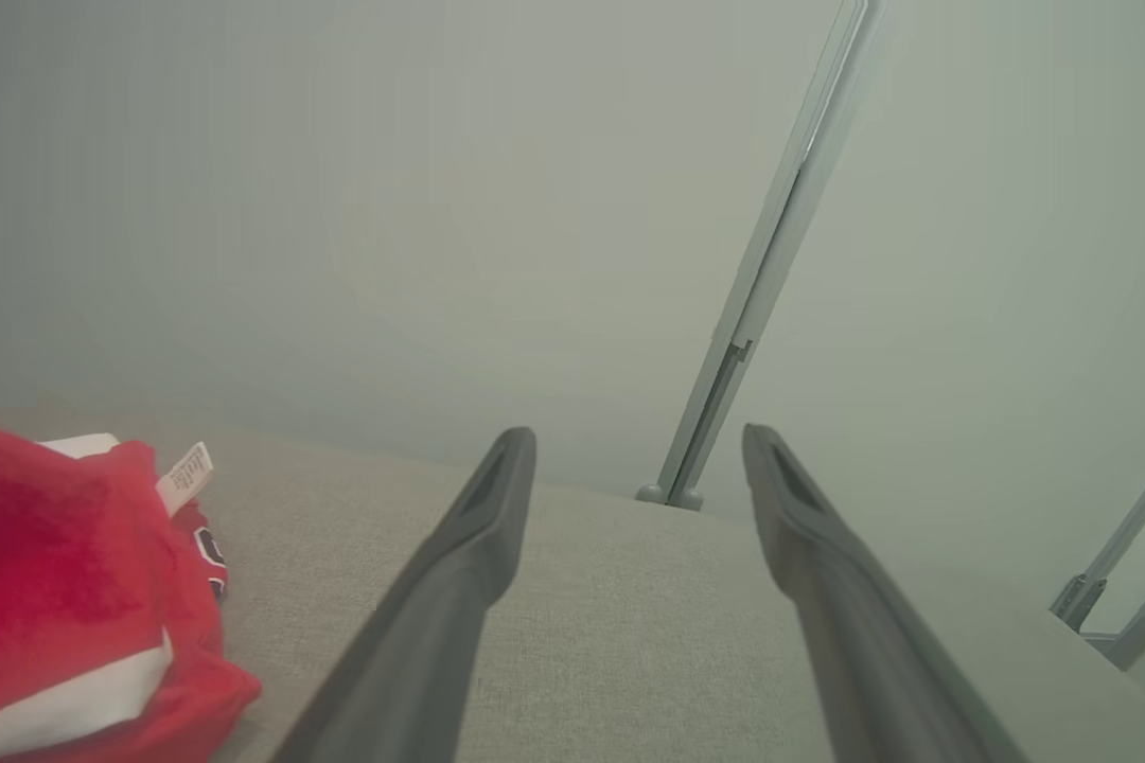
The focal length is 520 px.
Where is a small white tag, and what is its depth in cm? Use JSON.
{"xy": [178, 485], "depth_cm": 24.3}
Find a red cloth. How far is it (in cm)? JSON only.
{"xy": [89, 575], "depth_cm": 17.4}
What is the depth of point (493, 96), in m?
0.56
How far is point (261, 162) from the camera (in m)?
0.54
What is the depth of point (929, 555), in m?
0.99
